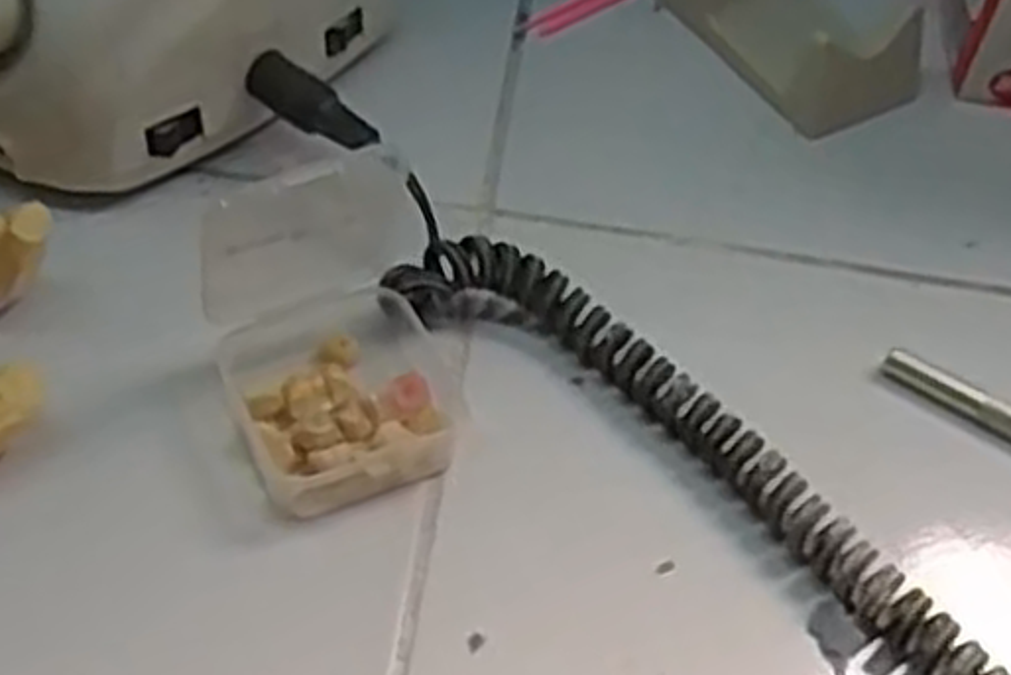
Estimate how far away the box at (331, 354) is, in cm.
36.7
